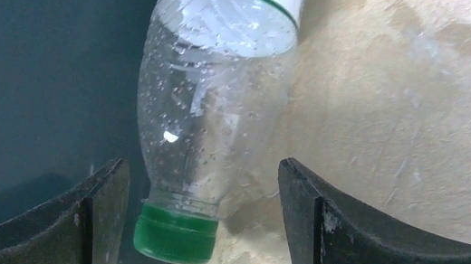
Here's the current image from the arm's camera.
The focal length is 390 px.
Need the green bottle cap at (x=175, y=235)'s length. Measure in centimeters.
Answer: 3.0 cm
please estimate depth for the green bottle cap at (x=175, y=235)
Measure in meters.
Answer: 0.139 m
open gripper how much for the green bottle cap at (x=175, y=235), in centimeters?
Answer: 1.8 cm
